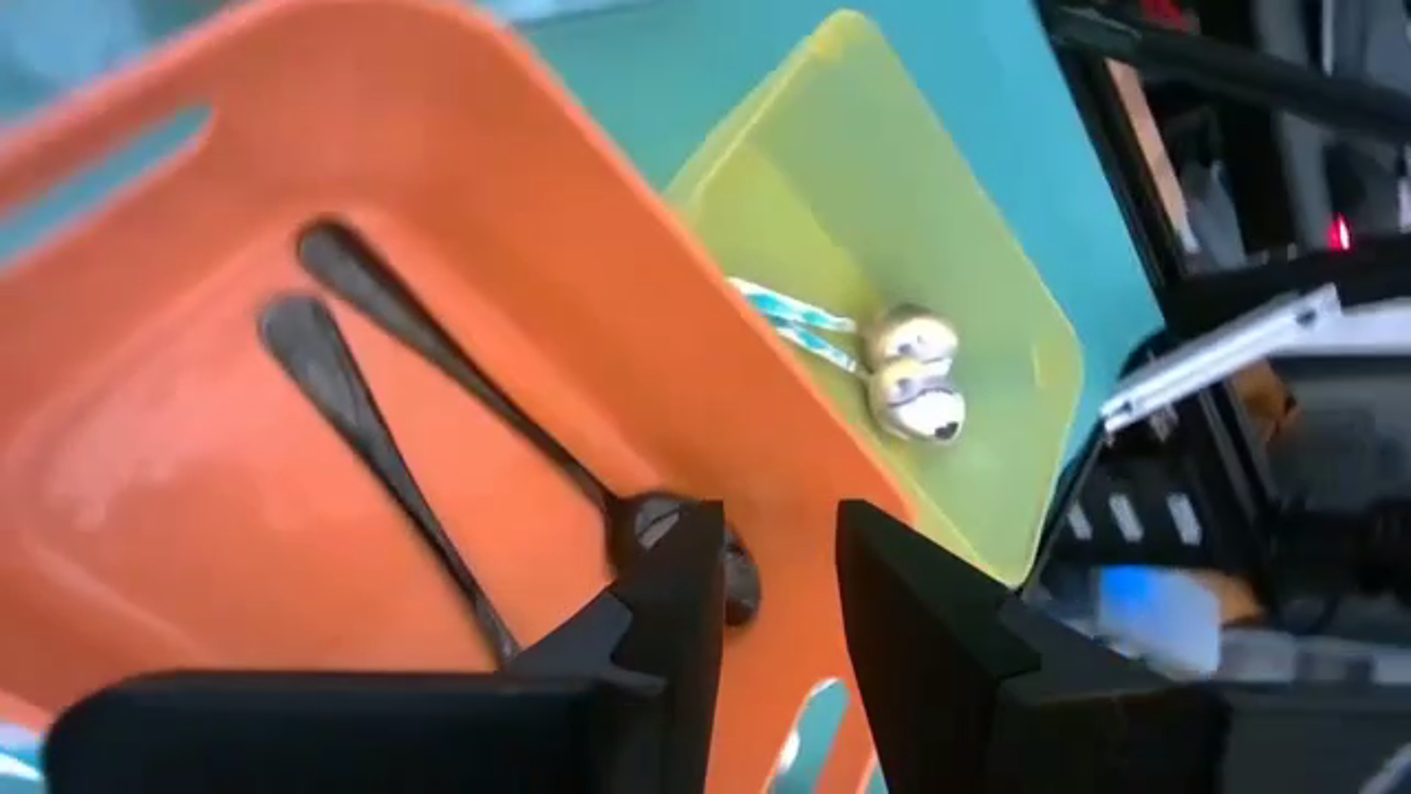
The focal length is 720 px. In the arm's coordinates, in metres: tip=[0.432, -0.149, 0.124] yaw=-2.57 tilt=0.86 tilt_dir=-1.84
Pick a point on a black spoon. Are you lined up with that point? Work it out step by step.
Black spoon: at (300, 334)
Where the gripper would land if lowered straight down: (461, 532)
Error right in the picture ≈ -0.046 m
Error up in the picture ≈ 0.051 m
Picture right, in the arm's axes = (cos(yaw), sin(yaw)) = (cos(-2.57), sin(-2.57)) = (-0.841, -0.541)
Picture up, in the arm's axes = (-sin(yaw), cos(yaw)) = (0.541, -0.841)
Move = error right × picture right + error up × picture up = -0.046 × (-0.841, -0.541) + 0.051 × (0.541, -0.841) = (0.066, -0.018) m
New position = tip + move = (0.432, -0.149) + (0.066, -0.018) = (0.498, -0.167) m
Length of the move = √(0.066² + (-0.018)²) = 0.068 m
Lined up (within 0.02 m)? 0.068 ≥ 0.02, so no
